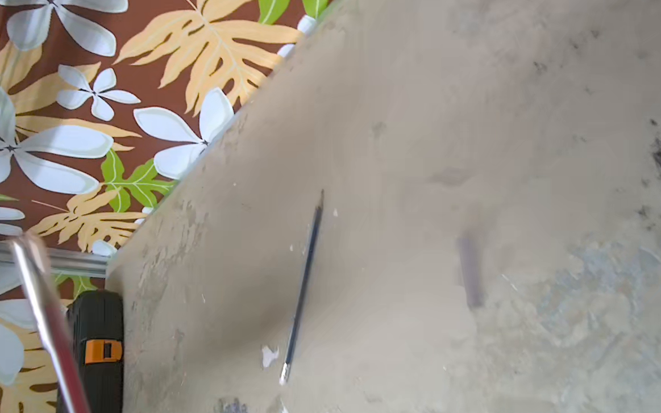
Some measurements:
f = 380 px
Between the surface at x=319, y=14 and the surface at x=514, y=380, the greater distance from the camera belongs to the surface at x=319, y=14.
Comparing how far the surface at x=599, y=327 and the surface at x=95, y=110 are from the camera, the farther is the surface at x=95, y=110.
The z-distance from the camera to the surface at x=551, y=374 is 21.8 cm.
Behind the surface at x=398, y=317, at a greater camera distance, sits the surface at x=248, y=83, by 28.0 cm.
The Euclidean distance from the surface at x=599, y=327 to the surface at x=514, y=380 measures 5.9 cm.
